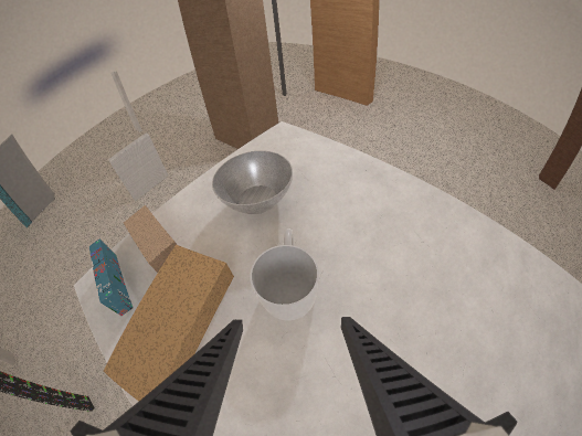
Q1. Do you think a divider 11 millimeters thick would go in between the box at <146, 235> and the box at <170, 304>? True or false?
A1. true

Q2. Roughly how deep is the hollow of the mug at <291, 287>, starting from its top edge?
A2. 61 millimeters

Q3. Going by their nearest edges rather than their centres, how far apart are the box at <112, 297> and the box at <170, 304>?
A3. 41 millimeters

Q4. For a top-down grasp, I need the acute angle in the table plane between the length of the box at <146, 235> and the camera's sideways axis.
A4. 42 degrees

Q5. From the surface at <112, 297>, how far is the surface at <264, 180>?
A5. 317 millimeters

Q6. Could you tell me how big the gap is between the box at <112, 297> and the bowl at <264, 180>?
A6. 205 millimeters

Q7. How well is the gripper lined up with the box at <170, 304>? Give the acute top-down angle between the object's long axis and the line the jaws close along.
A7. 68 degrees

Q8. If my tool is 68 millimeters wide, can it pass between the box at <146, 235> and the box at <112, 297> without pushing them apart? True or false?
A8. false

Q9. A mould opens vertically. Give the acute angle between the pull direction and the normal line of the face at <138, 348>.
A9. 0 degrees

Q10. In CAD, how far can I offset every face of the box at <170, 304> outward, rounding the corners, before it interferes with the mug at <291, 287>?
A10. 45 millimeters

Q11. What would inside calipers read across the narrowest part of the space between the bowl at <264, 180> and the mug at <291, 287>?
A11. 50 millimeters

